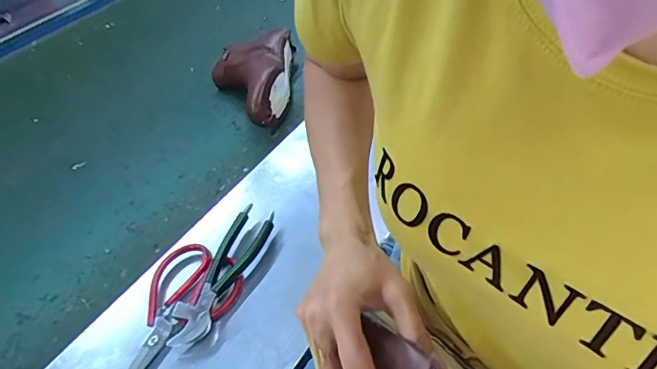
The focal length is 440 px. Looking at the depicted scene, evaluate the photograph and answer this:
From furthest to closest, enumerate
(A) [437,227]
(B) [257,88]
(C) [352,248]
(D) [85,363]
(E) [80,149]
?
(E) [80,149] → (B) [257,88] → (D) [85,363] → (C) [352,248] → (A) [437,227]

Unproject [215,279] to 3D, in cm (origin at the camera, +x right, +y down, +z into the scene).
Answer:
(-13.6, 11.4, 52.9)

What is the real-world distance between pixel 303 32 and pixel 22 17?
1.034 meters

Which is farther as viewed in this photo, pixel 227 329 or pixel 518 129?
pixel 227 329

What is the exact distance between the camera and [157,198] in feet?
2.226

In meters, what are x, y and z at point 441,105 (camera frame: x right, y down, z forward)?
(0.054, -0.037, 0.209)

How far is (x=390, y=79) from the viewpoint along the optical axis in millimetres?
236

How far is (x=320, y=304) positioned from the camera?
12.50 inches

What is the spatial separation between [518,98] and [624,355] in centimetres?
11.6

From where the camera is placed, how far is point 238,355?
19.02 inches

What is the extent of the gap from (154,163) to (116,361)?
34.3 centimetres

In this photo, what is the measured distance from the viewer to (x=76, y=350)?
489 millimetres

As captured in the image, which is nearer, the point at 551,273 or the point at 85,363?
the point at 551,273

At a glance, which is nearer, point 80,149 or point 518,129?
point 518,129

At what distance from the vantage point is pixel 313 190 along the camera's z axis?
2.115ft

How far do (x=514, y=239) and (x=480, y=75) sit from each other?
0.247ft

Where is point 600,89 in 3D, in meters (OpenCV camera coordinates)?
(0.107, -0.037, 0.173)

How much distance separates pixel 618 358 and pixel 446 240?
0.280 ft

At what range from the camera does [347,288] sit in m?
0.313

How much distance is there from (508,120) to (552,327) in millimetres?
96

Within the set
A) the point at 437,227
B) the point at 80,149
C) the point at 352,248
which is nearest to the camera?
the point at 437,227

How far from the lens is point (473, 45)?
7.72 inches

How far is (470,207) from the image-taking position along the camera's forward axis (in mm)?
209
